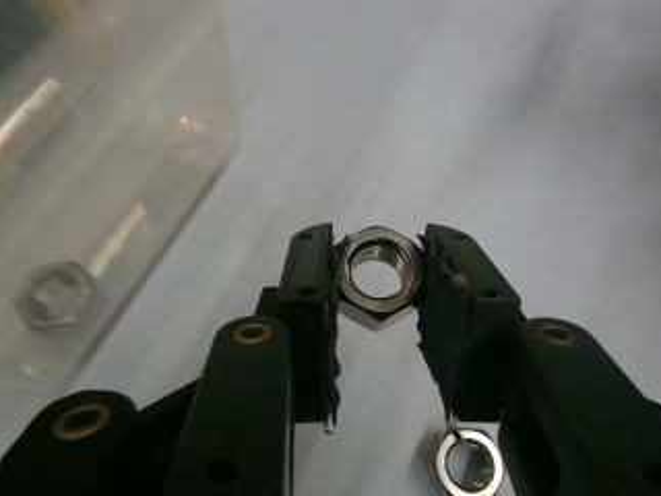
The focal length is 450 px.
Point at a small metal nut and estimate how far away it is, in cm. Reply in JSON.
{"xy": [374, 244], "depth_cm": 9.4}
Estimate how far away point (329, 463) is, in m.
0.15
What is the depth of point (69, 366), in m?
0.16
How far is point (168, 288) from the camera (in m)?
0.17
